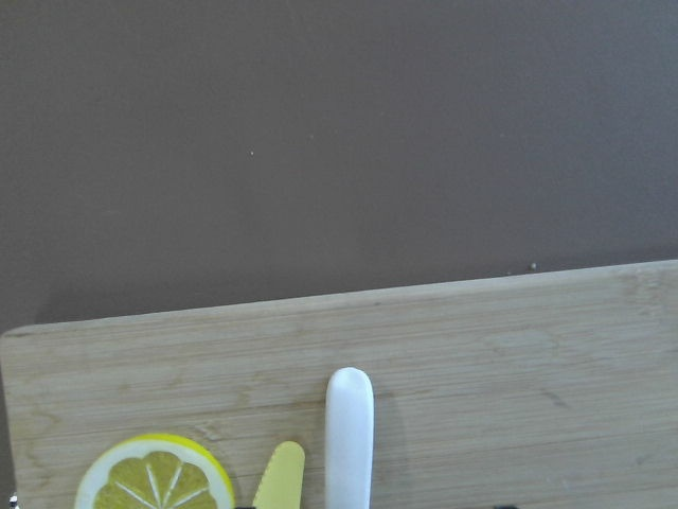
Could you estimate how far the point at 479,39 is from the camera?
0.20 metres

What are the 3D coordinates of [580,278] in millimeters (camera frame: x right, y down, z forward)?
(92, 8, 189)

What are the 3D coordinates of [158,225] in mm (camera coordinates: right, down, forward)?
(-74, -13, 200)

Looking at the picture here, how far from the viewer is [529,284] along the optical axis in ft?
0.62

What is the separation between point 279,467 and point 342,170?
11.7 centimetres

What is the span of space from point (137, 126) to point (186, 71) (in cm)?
3.0

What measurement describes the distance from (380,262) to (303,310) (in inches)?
1.56

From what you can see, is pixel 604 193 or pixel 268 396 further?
pixel 604 193

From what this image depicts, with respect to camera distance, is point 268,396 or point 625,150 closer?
point 268,396

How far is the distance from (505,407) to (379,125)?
0.399 ft

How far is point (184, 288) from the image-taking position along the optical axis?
20.1 centimetres

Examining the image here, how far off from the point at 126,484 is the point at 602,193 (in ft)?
0.72

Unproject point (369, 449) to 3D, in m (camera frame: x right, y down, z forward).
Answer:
(0.011, 0.068, 0.176)

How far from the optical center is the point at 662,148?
20.6 centimetres

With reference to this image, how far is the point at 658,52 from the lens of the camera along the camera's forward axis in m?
0.21

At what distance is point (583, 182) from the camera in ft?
0.67

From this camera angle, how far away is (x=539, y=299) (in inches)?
7.40

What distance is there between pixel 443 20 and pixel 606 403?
0.542ft

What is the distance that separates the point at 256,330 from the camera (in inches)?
7.27

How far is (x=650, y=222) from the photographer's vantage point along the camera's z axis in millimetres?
206
